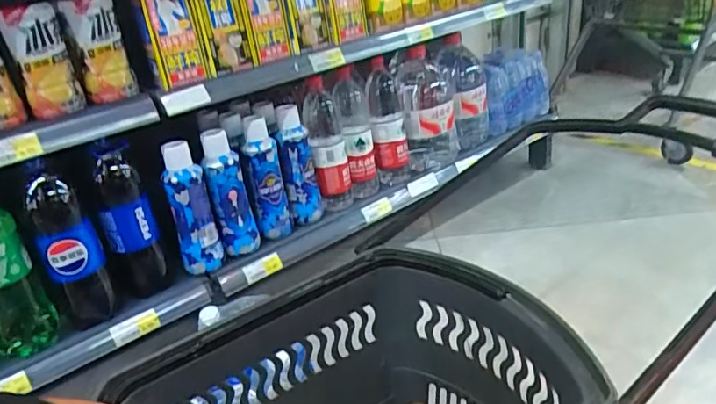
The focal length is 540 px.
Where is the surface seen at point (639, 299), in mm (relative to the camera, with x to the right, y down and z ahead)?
(610, 212, 1174)

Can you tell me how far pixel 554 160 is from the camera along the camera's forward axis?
1.907m

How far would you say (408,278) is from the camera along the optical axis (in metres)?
0.738

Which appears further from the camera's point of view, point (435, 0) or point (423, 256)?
point (435, 0)

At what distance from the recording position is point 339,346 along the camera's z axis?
740 millimetres

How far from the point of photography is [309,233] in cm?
131.0

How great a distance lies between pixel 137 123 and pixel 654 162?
1.656 m

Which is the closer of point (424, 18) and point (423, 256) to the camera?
point (423, 256)

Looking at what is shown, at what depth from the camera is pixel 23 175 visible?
3.009ft

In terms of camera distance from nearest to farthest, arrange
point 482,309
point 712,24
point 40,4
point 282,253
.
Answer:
point 482,309 < point 40,4 < point 282,253 < point 712,24

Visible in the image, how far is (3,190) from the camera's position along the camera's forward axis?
2.946ft

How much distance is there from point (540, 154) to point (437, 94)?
1.552ft

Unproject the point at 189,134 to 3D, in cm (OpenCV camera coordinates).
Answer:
(-34.2, -13.6, 109.5)

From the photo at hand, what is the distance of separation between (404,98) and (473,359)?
1.059 meters

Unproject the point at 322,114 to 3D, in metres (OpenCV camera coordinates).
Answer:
(-0.088, -0.216, 1.336)

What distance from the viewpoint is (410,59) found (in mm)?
1477

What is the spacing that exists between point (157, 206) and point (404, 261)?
598 millimetres

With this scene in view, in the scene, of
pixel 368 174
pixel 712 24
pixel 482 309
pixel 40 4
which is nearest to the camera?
pixel 482 309

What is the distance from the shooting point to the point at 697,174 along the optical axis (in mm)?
1786

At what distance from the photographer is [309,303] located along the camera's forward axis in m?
0.699

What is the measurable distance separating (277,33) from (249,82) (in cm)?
14.2

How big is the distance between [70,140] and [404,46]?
2.746 ft

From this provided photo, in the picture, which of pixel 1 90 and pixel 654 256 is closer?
pixel 1 90
